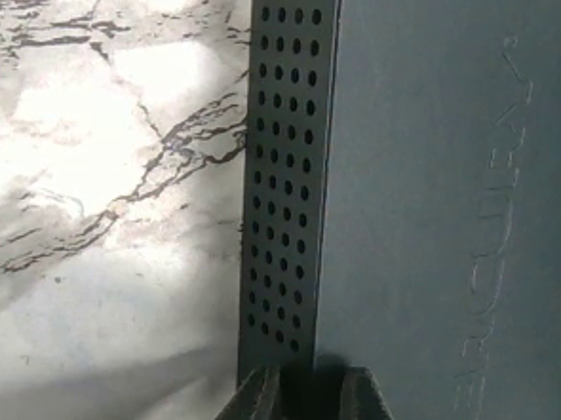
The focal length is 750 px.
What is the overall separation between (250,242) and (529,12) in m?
0.072

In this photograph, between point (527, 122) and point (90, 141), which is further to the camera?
point (527, 122)

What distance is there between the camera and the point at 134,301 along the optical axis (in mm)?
143

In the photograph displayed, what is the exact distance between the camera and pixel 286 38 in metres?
0.134

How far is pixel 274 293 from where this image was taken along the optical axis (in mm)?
145

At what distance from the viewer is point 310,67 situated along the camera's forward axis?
130 millimetres

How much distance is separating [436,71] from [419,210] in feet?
0.086

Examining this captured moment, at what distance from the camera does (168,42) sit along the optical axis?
135mm

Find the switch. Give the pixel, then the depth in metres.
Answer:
[470,149], 0.150 metres

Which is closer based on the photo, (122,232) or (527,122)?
(122,232)

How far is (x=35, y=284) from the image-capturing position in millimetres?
131

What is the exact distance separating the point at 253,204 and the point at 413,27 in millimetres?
45

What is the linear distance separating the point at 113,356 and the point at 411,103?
0.073 metres

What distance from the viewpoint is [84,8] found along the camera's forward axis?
4.96 inches

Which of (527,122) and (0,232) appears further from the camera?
(527,122)

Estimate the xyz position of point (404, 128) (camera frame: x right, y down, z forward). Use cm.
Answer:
(2.3, -1.5, 13.7)

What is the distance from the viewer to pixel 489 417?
0.178 metres

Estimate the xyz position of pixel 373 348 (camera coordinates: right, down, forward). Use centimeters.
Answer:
(1.9, 2.8, 14.7)
